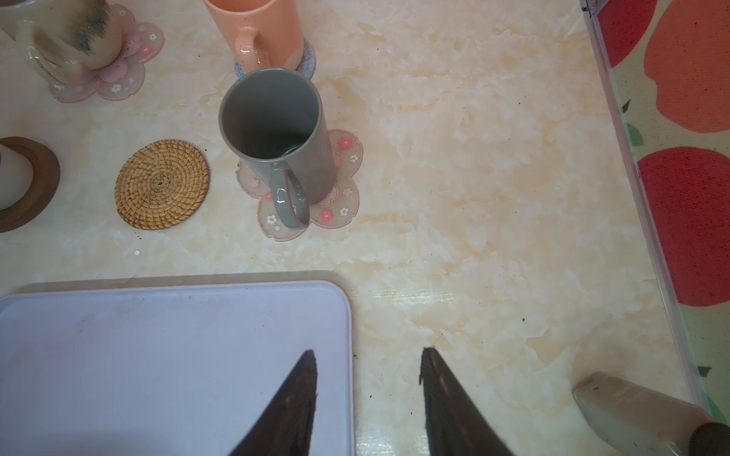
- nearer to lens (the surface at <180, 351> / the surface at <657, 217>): The surface at <180, 351>
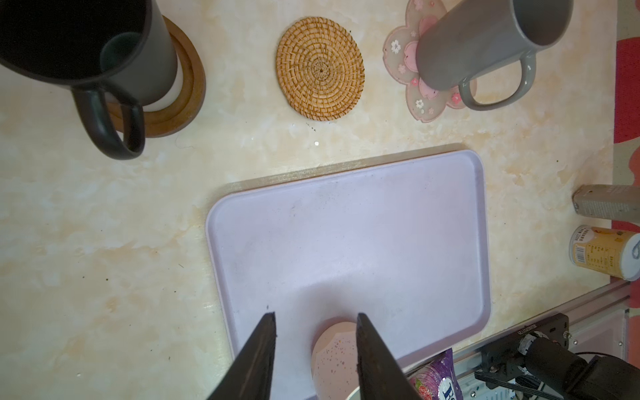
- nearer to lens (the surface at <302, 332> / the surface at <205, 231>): The surface at <205, 231>
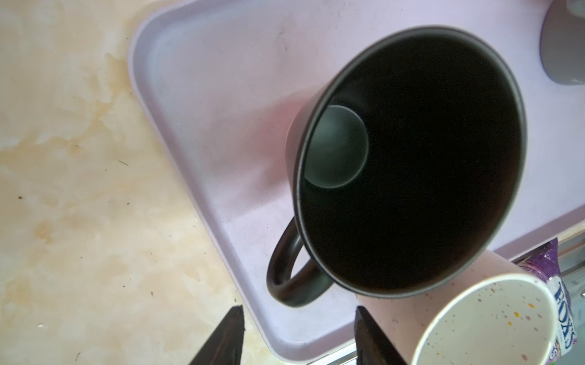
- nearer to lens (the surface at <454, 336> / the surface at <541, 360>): The surface at <541, 360>
